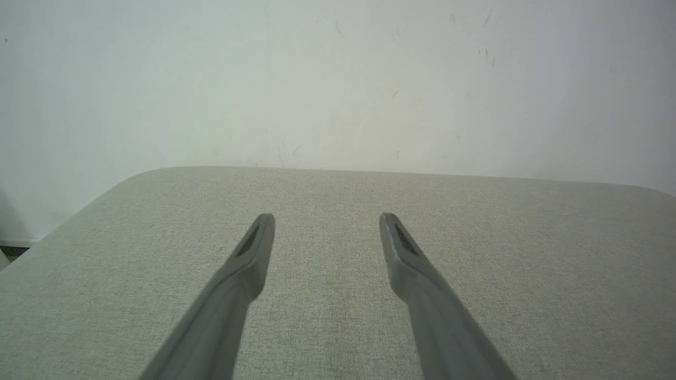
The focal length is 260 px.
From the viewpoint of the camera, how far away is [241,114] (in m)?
0.555

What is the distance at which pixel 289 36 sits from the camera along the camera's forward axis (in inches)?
18.81

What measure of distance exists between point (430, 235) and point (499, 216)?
0.112 meters

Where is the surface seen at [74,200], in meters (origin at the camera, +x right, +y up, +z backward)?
(-0.708, -0.050, -0.679)

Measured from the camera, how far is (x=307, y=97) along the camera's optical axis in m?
0.536

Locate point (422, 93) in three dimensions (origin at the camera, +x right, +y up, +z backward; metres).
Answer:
(0.177, 0.181, -0.531)

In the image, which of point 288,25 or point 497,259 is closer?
point 497,259

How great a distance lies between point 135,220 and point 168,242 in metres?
0.084

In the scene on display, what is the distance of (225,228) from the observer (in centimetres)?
30.2

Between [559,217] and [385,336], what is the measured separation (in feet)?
0.969

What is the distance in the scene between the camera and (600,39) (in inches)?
18.66

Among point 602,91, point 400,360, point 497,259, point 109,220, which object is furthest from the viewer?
point 602,91

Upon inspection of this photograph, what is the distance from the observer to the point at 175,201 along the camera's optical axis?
14.25 inches

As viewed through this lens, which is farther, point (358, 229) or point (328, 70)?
point (328, 70)

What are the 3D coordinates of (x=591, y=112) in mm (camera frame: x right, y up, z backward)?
(565, 154, -551)

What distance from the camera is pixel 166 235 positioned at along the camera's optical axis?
29.2cm

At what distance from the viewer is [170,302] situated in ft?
0.706

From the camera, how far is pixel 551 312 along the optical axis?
212 mm

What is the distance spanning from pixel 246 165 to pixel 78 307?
0.432 metres

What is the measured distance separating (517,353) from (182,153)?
672 mm

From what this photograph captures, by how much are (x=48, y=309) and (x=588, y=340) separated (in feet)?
1.472

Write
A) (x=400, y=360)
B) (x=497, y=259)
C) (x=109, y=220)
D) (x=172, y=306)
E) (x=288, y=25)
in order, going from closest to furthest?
(x=400, y=360)
(x=172, y=306)
(x=497, y=259)
(x=109, y=220)
(x=288, y=25)

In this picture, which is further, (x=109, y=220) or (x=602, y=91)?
(x=602, y=91)
